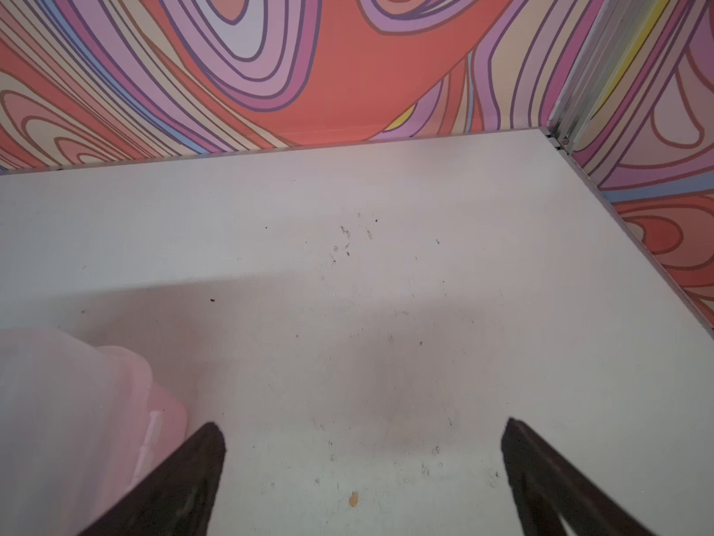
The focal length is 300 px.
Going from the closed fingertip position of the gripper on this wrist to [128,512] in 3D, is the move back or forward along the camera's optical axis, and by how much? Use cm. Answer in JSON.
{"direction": "back", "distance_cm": 3.3}

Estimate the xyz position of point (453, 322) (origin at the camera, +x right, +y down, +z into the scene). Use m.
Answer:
(0.086, 0.046, 0.268)

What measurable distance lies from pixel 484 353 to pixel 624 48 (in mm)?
413

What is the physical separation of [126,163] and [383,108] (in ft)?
1.266

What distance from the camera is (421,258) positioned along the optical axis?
12.16 inches

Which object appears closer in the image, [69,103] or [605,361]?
[605,361]

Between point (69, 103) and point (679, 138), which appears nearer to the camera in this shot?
point (679, 138)

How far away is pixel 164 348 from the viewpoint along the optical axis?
261 millimetres

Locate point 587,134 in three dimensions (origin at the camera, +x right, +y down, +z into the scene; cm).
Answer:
(34.4, -18.7, 44.5)

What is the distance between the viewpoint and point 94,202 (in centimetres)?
37.3

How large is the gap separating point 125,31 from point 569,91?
22.78 inches

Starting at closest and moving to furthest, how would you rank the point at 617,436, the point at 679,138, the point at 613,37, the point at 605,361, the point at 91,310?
the point at 617,436, the point at 605,361, the point at 91,310, the point at 679,138, the point at 613,37

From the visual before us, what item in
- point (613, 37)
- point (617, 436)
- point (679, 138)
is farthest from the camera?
point (613, 37)

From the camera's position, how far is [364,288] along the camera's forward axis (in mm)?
291

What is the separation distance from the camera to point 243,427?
22.4 cm

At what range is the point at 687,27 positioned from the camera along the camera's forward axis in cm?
30.7

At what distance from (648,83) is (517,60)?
0.489ft

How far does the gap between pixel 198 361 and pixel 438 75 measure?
43.1 centimetres

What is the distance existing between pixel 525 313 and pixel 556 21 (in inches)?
14.06

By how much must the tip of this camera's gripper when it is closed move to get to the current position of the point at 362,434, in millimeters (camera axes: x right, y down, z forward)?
(5, 64, 125)

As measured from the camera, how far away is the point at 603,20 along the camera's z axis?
1.198 ft

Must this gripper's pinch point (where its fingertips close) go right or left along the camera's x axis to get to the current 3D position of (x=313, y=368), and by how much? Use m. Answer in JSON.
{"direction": "left", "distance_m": 0.036}

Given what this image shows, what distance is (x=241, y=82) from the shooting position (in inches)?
15.45

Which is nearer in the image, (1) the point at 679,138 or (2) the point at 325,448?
(2) the point at 325,448

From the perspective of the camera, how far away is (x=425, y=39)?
1.231ft

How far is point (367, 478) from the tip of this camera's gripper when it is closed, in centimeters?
13.8

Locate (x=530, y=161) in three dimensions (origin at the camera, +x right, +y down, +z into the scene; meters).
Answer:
(0.231, -0.132, 0.396)
